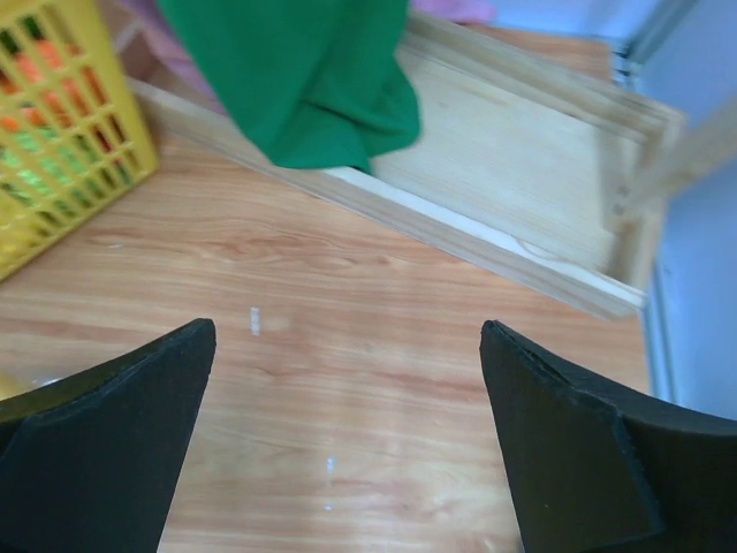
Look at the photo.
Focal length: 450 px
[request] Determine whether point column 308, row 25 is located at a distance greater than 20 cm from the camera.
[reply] Yes.
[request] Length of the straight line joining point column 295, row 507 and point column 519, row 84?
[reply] 49.4 cm.
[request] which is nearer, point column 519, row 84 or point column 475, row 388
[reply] Point column 475, row 388.
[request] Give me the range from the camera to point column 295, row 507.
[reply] 36.5 cm.
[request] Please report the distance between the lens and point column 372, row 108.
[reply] 46.3 cm.
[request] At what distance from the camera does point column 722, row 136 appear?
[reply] 33.7 cm.
